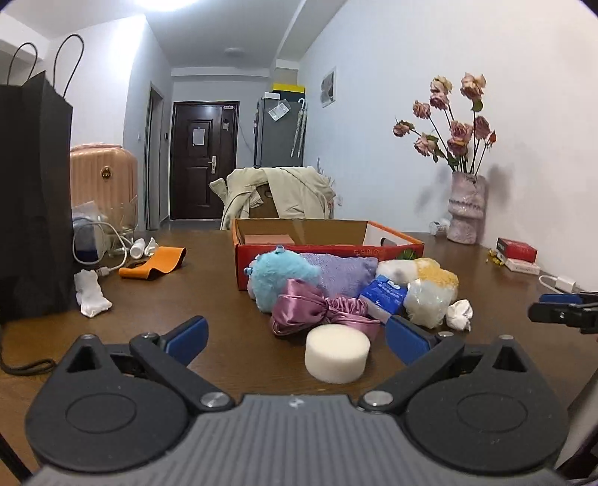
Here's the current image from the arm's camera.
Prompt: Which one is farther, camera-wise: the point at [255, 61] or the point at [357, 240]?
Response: I think the point at [255, 61].

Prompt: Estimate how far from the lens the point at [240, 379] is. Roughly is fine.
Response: Roughly 0.2 m.

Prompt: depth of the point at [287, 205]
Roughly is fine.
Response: The point at [287, 205] sits about 1.3 m away.

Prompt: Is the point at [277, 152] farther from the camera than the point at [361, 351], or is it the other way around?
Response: It's the point at [277, 152].

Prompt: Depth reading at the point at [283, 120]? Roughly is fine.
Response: The point at [283, 120] sits about 3.0 m away.

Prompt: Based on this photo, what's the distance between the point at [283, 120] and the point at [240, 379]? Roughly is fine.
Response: About 3.2 m apart.

